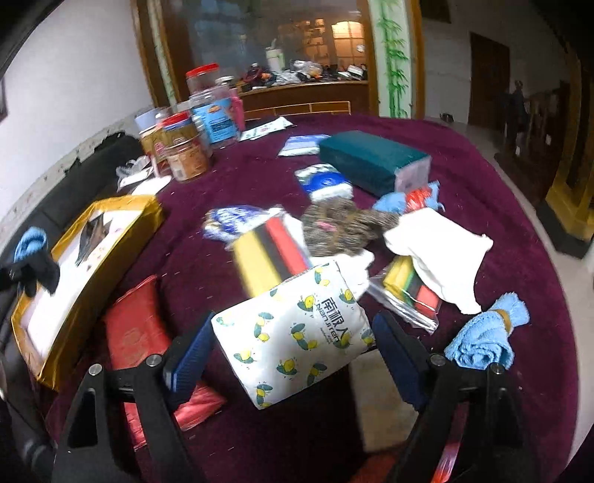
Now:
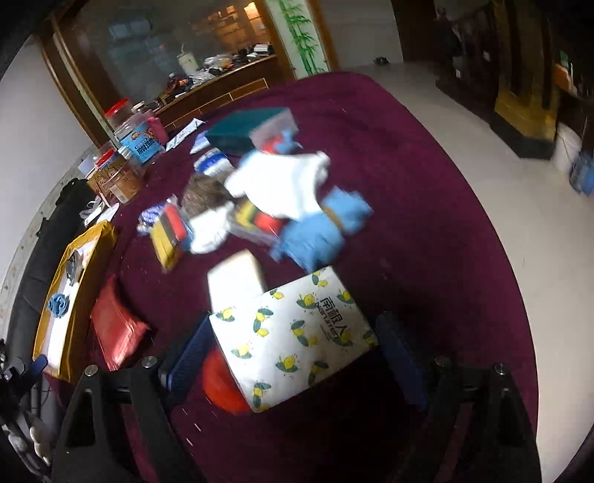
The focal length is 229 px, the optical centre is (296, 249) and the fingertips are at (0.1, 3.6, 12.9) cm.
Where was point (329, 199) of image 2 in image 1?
[504, 302]
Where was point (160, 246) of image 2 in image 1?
[252, 273]
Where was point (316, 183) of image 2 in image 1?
[478, 269]
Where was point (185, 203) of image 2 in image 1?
[312, 231]
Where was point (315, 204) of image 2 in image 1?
[473, 294]
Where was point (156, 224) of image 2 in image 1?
[243, 235]
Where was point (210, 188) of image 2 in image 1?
[364, 228]
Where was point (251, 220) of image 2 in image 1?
[407, 289]
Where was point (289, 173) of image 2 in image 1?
[474, 253]
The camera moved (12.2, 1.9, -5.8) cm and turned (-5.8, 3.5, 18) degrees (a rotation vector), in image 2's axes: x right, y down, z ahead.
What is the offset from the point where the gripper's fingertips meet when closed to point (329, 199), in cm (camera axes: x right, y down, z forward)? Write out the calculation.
Same point in image 1: (504, 302)
Lens distortion: too large to triangulate
Estimated depth ≈ 18.1 cm
Right of the camera ≈ 2.7 cm
Down from the camera ≈ -4.1 cm
Offset = (right, down, depth) − fingertips = (2.7, -4.1, 18.1) − (0.1, 3.6, 12.9) = (2.6, -7.7, 5.2) cm
Would closing now pinch that exact spot? no
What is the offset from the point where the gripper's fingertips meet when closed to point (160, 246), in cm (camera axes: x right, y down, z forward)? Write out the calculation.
Same point in image 1: (252, 273)
Lens distortion: too large to triangulate
Estimated depth ≈ 23.7 cm
Right of the camera ≈ -16.2 cm
Down from the camera ≈ -0.3 cm
Offset = (right, down, depth) − fingertips = (-16.2, -0.3, 23.7) − (0.1, 3.6, 12.9) = (-16.3, -3.9, 10.8) cm
Would closing now pinch that exact spot? no
